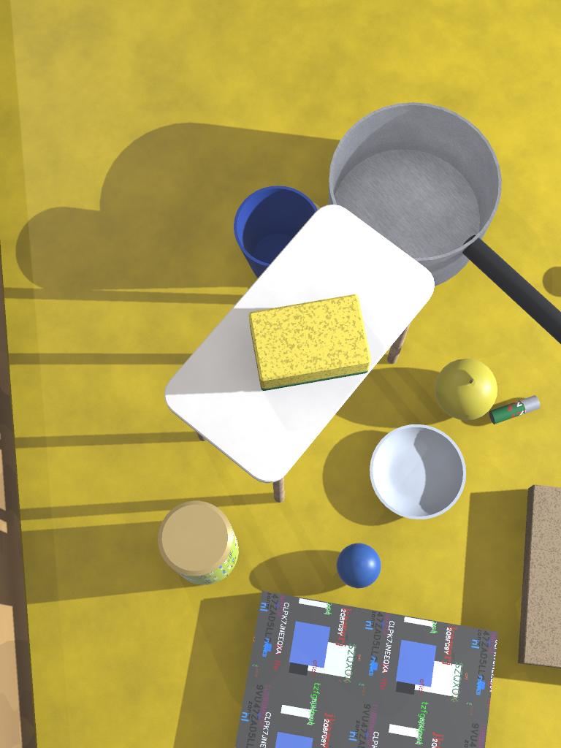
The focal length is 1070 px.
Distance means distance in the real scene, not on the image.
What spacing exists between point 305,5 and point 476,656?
73.1cm

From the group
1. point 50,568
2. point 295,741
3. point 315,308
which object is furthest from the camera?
point 50,568

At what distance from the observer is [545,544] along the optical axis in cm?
102.6

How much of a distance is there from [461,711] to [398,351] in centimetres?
34.6

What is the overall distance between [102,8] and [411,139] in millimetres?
387

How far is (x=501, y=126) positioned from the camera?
3.842 feet

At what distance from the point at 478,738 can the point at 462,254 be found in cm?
45.9

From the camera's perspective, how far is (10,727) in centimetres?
98.2

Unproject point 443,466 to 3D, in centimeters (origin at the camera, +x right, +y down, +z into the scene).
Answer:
(16.3, 9.3, 106.9)

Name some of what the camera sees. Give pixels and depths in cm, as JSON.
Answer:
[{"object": "pot", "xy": [430, 194], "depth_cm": 114.6}, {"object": "cup", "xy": [270, 223], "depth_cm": 111.5}]

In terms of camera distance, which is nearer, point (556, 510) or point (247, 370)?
point (247, 370)

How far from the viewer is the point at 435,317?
1.115 metres

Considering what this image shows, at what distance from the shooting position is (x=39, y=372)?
110.2cm

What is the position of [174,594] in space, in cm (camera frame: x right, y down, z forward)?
(-10.3, 21.6, 104.3)

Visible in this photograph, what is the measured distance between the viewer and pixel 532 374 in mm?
1098

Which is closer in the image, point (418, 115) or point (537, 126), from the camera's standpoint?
point (418, 115)

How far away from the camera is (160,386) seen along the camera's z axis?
109.8 cm

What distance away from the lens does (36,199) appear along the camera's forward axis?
1.152m
